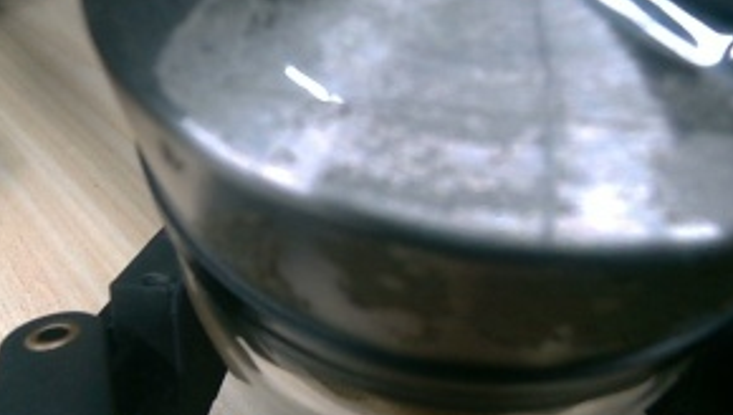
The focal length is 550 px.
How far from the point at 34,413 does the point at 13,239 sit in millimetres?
101

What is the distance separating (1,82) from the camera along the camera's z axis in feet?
0.55

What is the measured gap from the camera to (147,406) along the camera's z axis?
0.07m

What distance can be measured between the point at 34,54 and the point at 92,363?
0.499 ft

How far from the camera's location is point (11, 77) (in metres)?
0.17

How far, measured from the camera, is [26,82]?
16.6cm

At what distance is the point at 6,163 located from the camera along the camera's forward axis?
5.84 inches

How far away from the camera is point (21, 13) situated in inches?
7.26

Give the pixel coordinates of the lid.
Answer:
(486, 102)

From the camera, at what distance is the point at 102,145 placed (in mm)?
151

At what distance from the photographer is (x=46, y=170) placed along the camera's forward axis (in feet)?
0.48

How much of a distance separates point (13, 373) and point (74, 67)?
138 mm

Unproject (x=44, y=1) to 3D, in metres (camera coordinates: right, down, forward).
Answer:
(-0.113, -0.072, 0.188)

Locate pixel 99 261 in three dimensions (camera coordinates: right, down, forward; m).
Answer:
(-0.063, 0.013, 0.130)
